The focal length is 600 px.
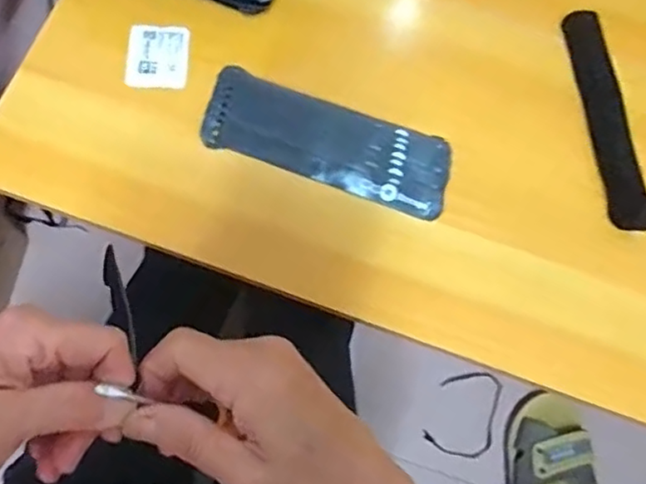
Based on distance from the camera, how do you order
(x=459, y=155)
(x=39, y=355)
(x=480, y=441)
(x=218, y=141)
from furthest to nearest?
1. (x=480, y=441)
2. (x=459, y=155)
3. (x=218, y=141)
4. (x=39, y=355)

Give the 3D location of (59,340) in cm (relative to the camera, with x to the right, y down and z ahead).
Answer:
(-10.7, 4.0, 23.8)

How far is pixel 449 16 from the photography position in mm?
556

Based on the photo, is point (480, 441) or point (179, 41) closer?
point (179, 41)

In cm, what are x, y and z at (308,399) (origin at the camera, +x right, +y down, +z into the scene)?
(-0.6, 6.3, 24.6)

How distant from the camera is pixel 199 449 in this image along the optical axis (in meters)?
0.248

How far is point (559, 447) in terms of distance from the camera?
2.984ft

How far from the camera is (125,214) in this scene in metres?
0.462

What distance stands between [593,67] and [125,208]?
0.411 meters

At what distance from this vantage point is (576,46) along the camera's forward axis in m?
0.545

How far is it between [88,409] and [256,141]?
0.288 m

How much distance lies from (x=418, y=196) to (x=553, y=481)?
0.594 meters

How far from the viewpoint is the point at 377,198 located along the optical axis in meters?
0.480

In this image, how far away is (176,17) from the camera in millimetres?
512

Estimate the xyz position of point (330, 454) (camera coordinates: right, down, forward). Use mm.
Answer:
(2, 83, 240)

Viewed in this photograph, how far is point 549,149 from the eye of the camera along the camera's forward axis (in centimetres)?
52.0

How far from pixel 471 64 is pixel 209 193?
0.262m

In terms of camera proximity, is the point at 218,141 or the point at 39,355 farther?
the point at 218,141

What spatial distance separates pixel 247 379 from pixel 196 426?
0.031 meters

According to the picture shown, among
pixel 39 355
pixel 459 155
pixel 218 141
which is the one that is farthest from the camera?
pixel 459 155

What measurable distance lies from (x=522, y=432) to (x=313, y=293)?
602 millimetres

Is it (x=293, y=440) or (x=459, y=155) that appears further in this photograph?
(x=459, y=155)

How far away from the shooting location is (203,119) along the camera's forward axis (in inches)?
19.00
